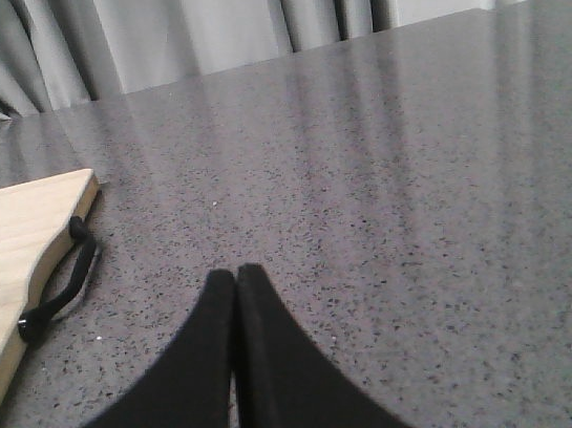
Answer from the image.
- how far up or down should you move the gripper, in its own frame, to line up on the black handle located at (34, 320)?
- down: 9.5 cm
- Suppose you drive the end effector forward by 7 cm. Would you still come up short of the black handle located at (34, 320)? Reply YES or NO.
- YES
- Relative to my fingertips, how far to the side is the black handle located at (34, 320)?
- left: 10.3 cm
